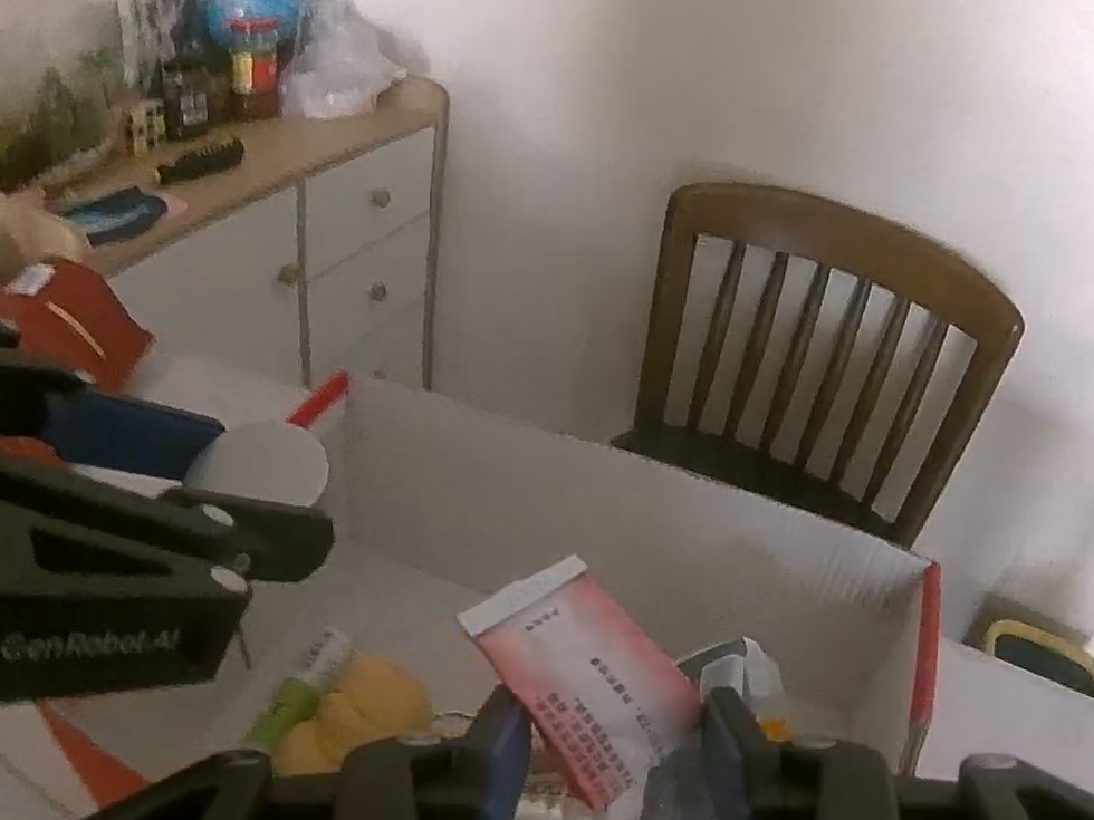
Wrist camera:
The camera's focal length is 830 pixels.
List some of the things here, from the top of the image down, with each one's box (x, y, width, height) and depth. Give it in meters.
- brown wooden chair: [614, 183, 410, 363]; 0.904 m
- white cabinet: [112, 189, 191, 195]; 0.743 m
- white cardboard box: [59, 380, 880, 398]; 0.388 m
- green tube: [244, 628, 108, 124]; 0.328 m
- yellow plush toy: [275, 653, 158, 122]; 0.302 m

